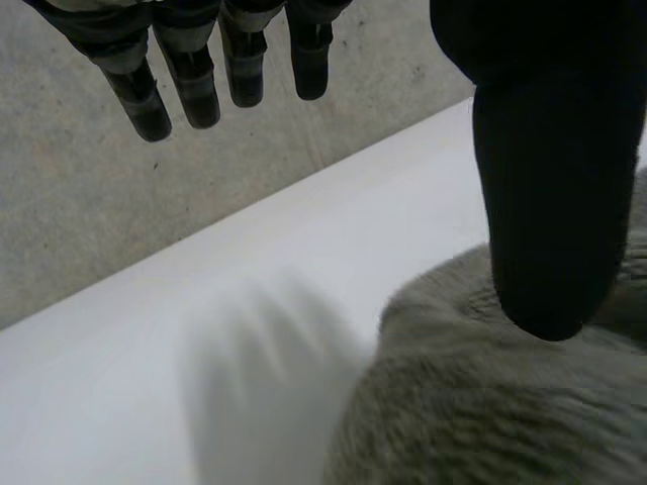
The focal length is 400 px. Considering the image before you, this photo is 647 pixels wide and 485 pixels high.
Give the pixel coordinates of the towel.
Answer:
[475, 404]

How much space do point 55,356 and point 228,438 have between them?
0.241 metres

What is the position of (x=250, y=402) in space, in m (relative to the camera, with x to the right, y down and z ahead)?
(-0.041, 0.086, 0.218)

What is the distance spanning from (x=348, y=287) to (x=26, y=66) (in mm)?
420

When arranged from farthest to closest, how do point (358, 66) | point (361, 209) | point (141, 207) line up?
1. point (358, 66)
2. point (141, 207)
3. point (361, 209)

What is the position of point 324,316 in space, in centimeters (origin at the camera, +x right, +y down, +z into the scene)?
(0.0, 4.7, 26.6)

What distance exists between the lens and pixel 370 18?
1.866 ft

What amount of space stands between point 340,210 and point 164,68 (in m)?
0.276

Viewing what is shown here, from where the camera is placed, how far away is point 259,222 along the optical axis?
0.479m

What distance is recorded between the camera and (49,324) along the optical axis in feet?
1.394

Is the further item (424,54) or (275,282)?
(424,54)

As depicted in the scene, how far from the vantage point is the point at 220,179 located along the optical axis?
53.5 centimetres

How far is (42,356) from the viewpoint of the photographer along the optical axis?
0.358 metres

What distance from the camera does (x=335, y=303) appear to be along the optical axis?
274 mm

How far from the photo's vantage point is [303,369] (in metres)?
0.227

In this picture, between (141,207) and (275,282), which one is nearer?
(275,282)

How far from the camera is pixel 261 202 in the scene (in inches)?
21.82

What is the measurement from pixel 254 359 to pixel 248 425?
0.052 metres
